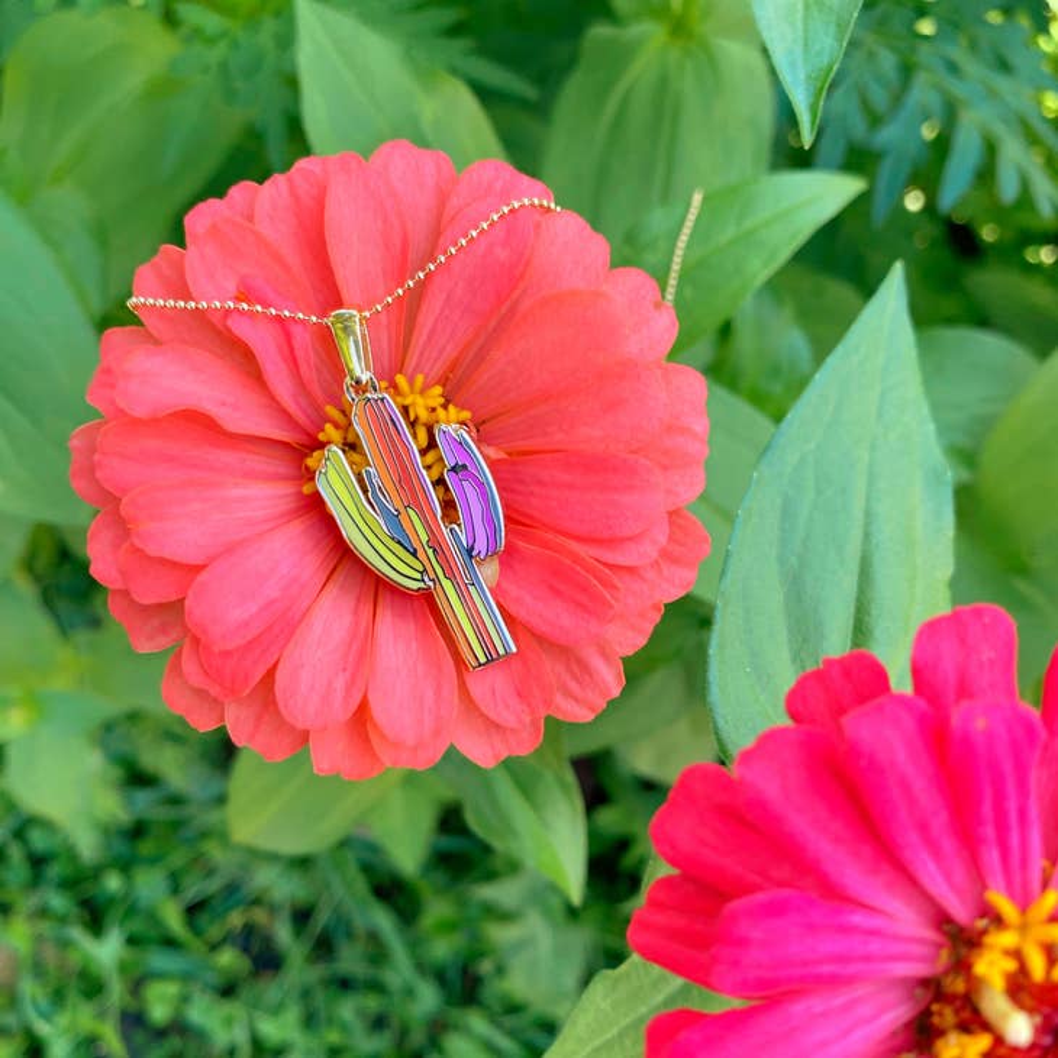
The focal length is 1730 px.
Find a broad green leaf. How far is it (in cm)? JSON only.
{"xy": [835, 528], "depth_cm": 20.1}
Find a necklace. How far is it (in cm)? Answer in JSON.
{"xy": [400, 477], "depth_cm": 18.9}
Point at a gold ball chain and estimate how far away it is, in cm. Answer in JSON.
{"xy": [373, 307], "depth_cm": 19.6}
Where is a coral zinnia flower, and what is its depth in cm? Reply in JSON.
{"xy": [441, 360], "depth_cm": 20.2}
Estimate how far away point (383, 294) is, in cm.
19.7
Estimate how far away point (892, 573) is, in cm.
20.2
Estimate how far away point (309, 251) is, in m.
0.198
